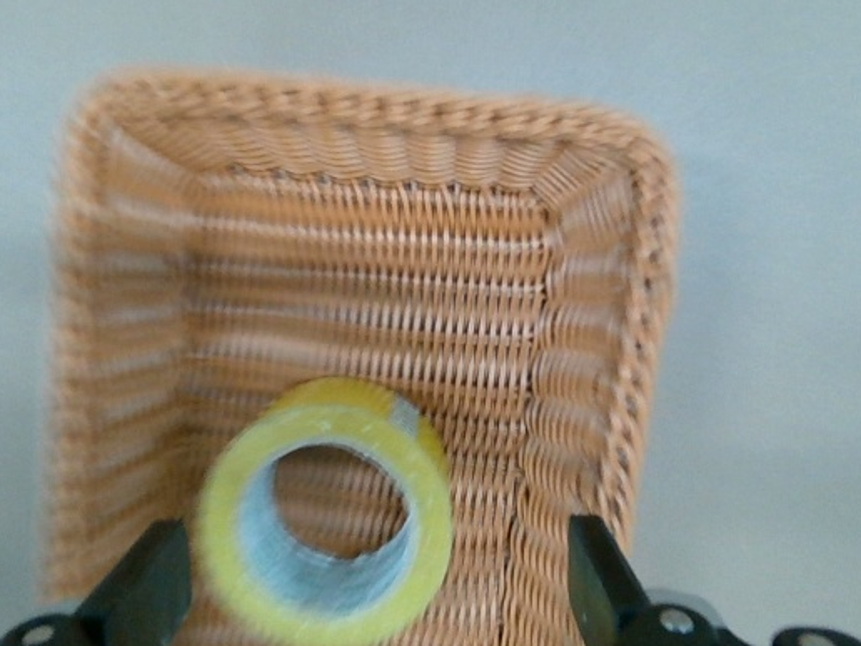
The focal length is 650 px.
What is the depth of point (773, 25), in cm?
29.9
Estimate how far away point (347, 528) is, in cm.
32.8
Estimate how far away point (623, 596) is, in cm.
11.4
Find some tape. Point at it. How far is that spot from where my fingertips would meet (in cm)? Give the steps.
Where the fingertips would meet: pixel (378, 528), depth ≈ 16.4 cm
Tape: pixel (311, 600), depth ≈ 28.8 cm
Forward = object depth - fingertip depth = 28.8 - 16.4 = 12.4 cm
Right of the fingertips ≈ -3.8 cm
Down from the fingertips ≈ 7.8 cm
Total distance = √(forward² + right² + down²) = √(12.4² + (-3.8)² + 7.8²) = 15.1 cm
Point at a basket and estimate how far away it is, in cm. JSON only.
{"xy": [267, 232], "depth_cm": 31.1}
